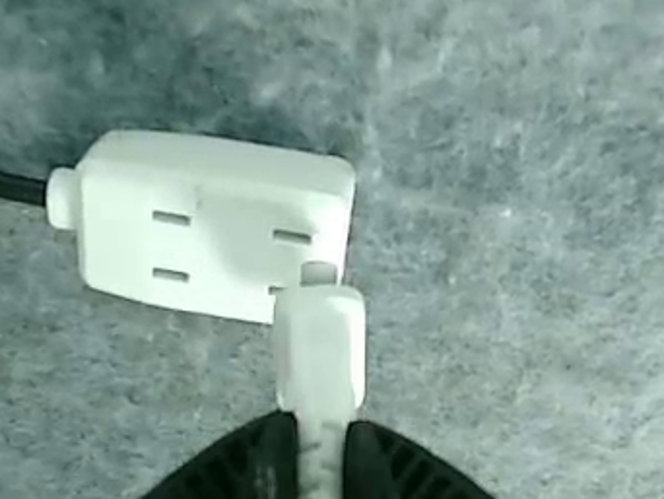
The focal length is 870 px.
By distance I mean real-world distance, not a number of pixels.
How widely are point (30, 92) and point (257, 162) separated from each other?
4.4 cm

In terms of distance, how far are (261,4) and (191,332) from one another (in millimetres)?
71

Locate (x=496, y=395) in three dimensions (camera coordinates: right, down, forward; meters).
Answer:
(0.036, 0.032, 0.191)

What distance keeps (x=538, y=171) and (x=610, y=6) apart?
3.2 centimetres

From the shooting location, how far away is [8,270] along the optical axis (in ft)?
0.609

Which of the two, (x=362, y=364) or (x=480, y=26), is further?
(x=480, y=26)

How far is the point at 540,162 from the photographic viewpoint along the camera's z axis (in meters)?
0.167

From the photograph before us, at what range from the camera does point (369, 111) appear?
0.543ft

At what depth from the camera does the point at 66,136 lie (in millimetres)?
172

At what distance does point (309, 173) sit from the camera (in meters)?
0.161

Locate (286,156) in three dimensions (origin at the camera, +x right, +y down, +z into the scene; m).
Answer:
(-0.008, -0.017, 0.165)

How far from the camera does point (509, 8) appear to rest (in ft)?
0.515

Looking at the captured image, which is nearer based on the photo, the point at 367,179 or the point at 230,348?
the point at 367,179

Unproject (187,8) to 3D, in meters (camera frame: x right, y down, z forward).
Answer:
(-0.026, -0.043, 0.160)

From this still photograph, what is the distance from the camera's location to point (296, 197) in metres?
0.157

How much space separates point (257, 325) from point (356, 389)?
0.058 metres

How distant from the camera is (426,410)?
0.194m

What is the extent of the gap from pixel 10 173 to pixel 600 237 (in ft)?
0.382

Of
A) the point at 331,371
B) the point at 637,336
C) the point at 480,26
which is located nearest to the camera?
the point at 331,371

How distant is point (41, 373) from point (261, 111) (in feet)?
0.259

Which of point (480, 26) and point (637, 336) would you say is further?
point (637, 336)

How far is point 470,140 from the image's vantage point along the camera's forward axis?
0.546 ft

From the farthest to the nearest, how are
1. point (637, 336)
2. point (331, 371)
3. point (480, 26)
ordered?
point (637, 336), point (480, 26), point (331, 371)
